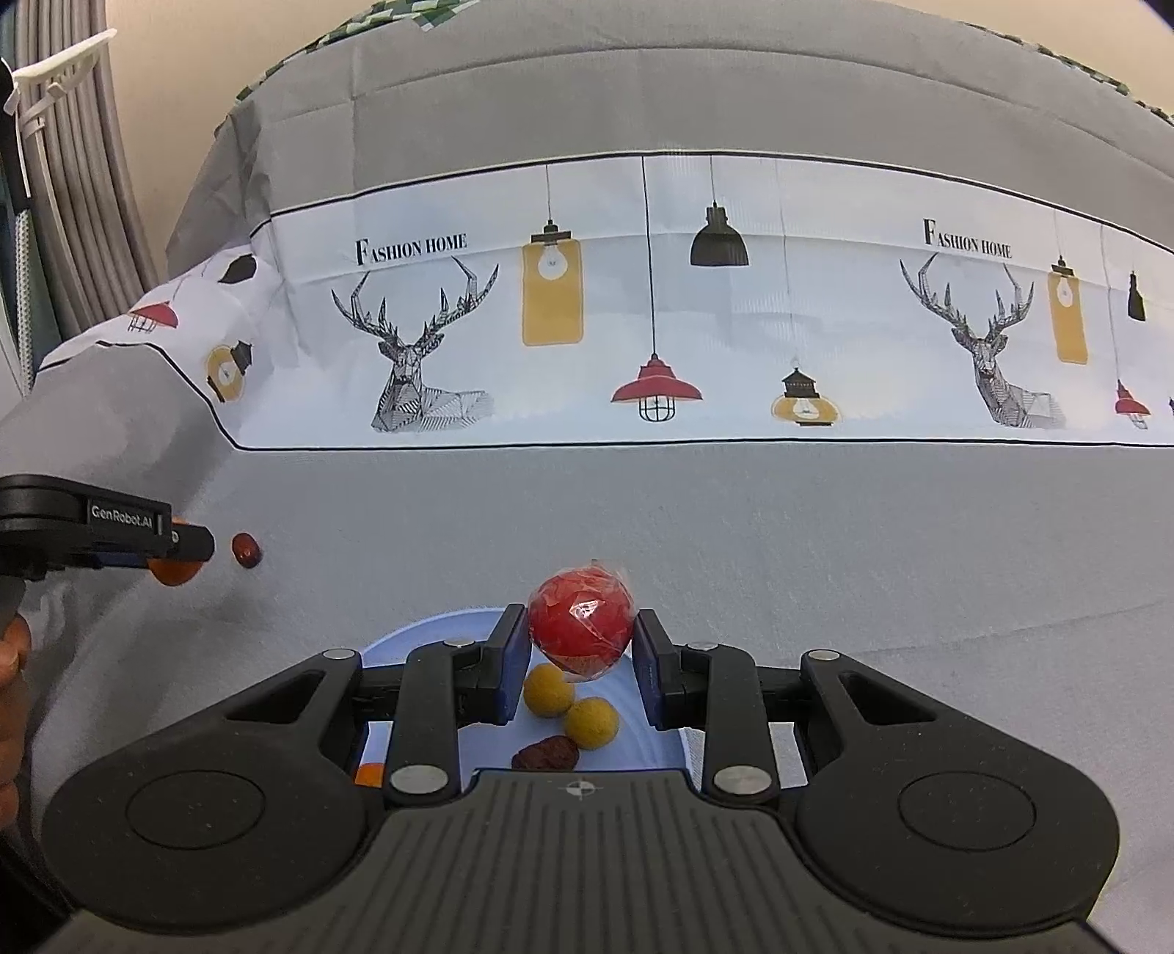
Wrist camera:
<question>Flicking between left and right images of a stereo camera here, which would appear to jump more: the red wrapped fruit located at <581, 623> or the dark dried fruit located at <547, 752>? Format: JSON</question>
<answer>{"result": "the red wrapped fruit"}</answer>
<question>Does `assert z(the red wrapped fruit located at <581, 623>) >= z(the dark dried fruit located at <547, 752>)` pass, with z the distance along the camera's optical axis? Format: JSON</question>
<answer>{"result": "no"}</answer>
